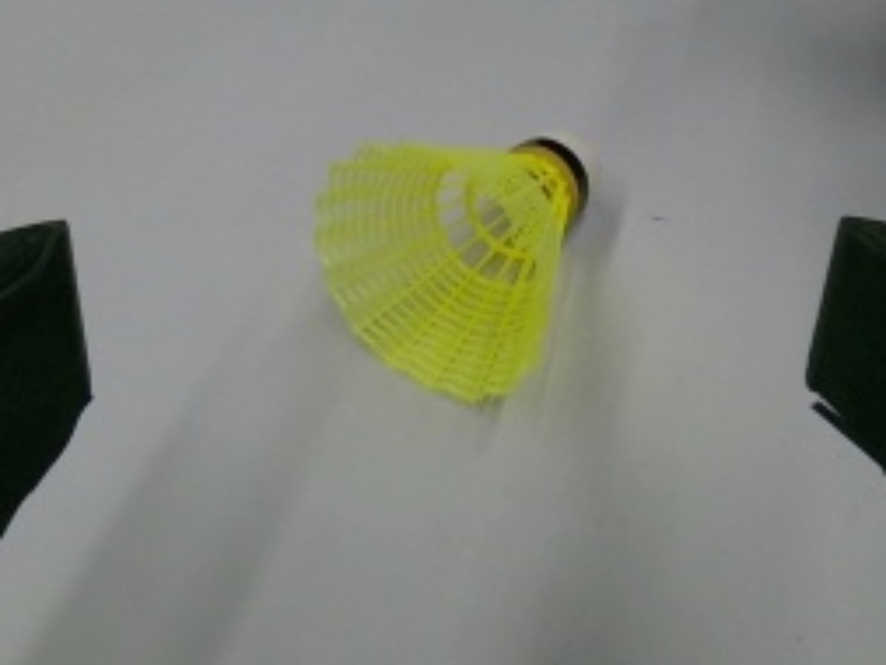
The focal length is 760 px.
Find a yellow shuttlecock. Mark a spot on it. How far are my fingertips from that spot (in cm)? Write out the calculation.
Where the fingertips would meet: pixel (464, 295), depth ~ 11.4 cm
Yellow shuttlecock: pixel (453, 257), depth ~ 21.3 cm
Forward = object depth - fingertip depth = 21.3 - 11.4 = 9.9 cm
Right of the fingertips ~ 0.5 cm
Down from the fingertips ~ -0.4 cm
Straight-line distance = sqrt(forward**2 + right**2 + down**2) = sqrt(9.9**2 + 0.5**2 + (-0.4)**2) = 9.9 cm
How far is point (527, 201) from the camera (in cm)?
19.2
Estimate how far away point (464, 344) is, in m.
0.196
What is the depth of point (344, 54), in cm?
30.6
